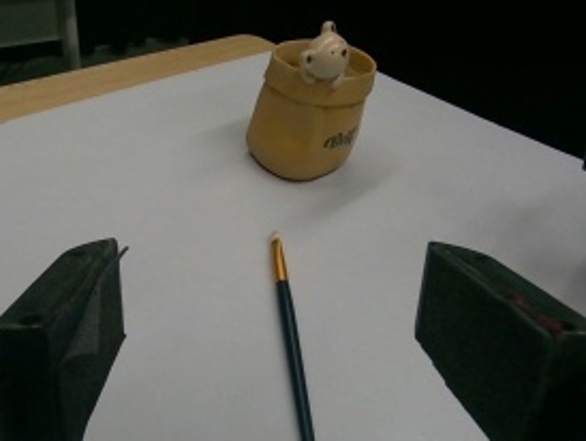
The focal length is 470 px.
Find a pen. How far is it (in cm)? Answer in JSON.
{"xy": [283, 287], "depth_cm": 25.8}
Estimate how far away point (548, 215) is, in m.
0.36
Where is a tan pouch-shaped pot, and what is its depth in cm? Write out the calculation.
Pixel: (309, 114)
Endpoints: (259, 93), (358, 126)
Span in pixels = sqrt((358 - 259)^2 + (126 - 93)^2) = 104 px
Real span: about 7.5 cm
Distance = focal length * real span / span in pixels = 470 * 7.5 / 104 = 33.9 cm
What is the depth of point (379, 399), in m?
0.22
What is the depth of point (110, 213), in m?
0.30
